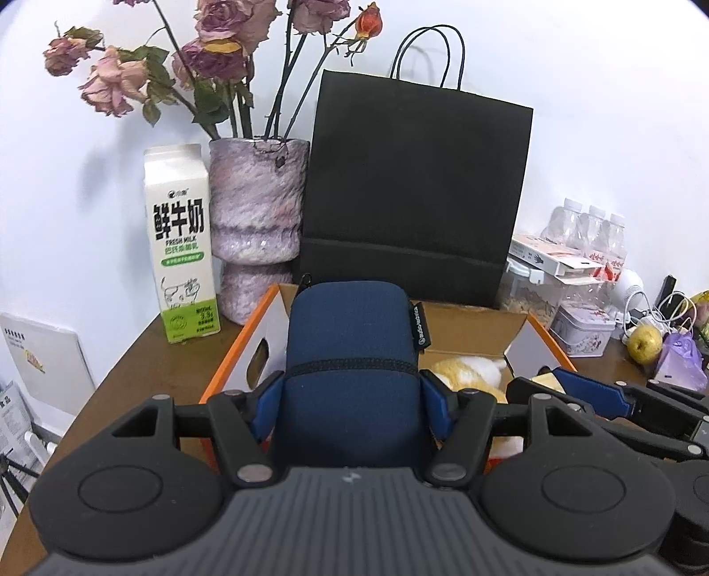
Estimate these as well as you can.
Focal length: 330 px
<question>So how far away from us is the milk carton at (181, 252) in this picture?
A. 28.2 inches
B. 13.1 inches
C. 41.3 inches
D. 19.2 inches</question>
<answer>B</answer>
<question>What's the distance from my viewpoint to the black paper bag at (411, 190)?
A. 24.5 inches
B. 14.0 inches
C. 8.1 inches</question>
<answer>B</answer>
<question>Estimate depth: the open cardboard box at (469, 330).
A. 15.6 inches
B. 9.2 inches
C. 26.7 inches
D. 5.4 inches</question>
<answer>A</answer>
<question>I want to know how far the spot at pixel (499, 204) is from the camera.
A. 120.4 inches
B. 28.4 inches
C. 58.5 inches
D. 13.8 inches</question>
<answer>D</answer>
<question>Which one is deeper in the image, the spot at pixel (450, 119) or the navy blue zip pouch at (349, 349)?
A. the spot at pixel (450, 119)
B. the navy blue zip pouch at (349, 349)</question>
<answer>A</answer>
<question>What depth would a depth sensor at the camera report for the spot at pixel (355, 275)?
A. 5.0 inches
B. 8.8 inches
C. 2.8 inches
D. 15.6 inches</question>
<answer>D</answer>
